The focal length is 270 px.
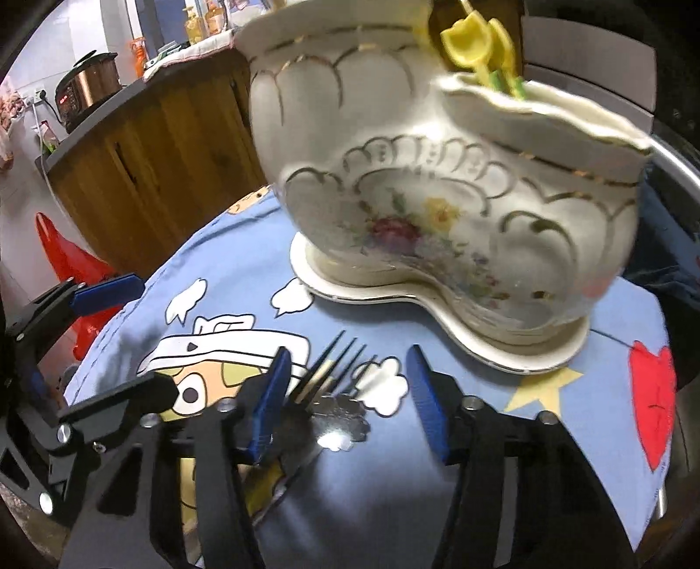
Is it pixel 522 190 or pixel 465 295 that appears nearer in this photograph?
pixel 522 190

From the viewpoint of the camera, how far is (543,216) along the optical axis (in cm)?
5.4

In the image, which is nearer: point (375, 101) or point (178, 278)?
point (375, 101)

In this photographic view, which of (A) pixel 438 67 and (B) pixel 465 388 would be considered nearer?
(A) pixel 438 67

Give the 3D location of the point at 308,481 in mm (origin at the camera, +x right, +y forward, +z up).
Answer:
(-18, 99, -89)

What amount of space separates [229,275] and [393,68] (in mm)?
177

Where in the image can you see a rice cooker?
[88, 88]

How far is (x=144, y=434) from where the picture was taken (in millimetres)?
55

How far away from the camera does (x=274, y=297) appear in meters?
0.178

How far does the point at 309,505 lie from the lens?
9.1 centimetres

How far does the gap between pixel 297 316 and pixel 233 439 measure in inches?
4.08

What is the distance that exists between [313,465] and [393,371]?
0.202 ft

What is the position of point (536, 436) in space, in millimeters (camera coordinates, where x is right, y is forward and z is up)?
(59, 58, -46)

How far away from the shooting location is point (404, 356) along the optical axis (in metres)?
0.135

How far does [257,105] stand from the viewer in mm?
80

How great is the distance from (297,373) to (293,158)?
10.7cm

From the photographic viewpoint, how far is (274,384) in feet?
0.304

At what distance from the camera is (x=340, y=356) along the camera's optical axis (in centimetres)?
14.3
